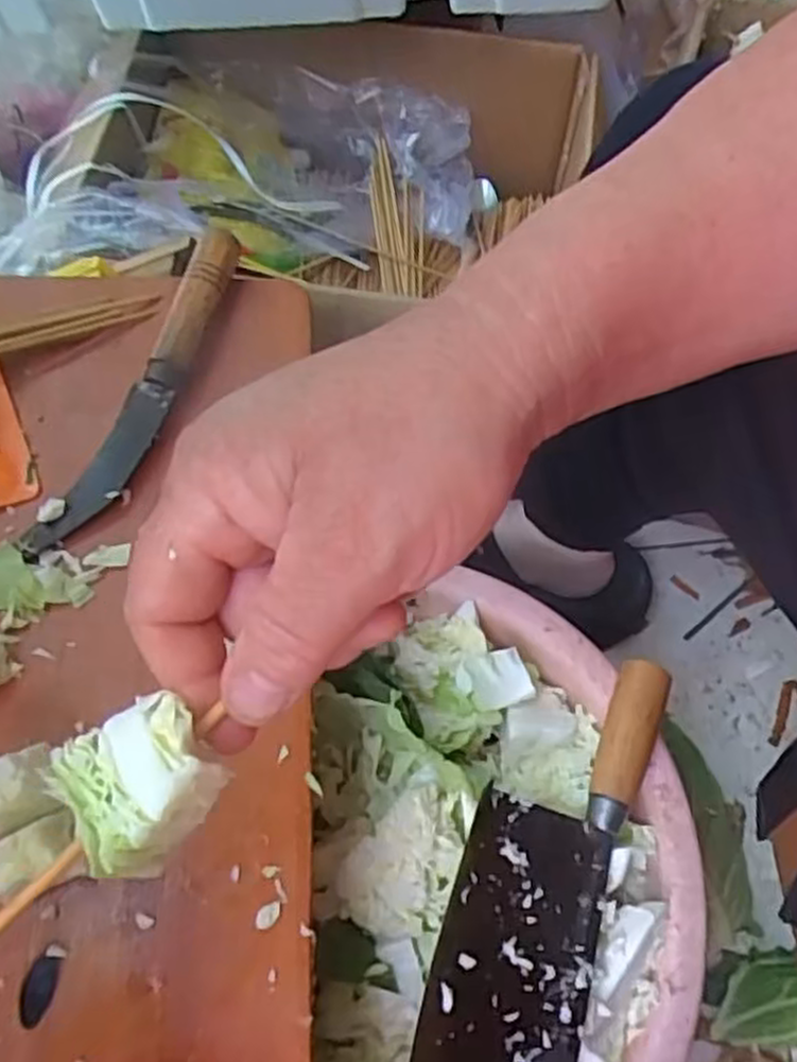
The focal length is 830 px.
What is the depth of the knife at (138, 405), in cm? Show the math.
Edge pixels: (229, 232), (33, 562)
Physical span parallel to the image plane ≈ 20.6 cm
Span in pixels = √((229 - 33)² + (562 - 232)²) = 384 px
Depth = focal length × physical span / span in pixels = 830 × 20.6 / 384 = 44.5 cm
